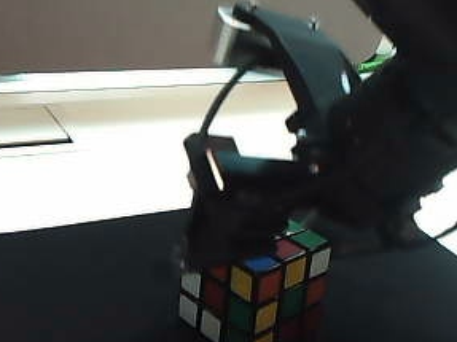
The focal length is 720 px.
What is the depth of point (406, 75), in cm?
29.3
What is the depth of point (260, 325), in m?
0.366
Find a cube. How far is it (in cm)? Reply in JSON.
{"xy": [255, 306], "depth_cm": 35.8}
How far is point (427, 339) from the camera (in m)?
0.411
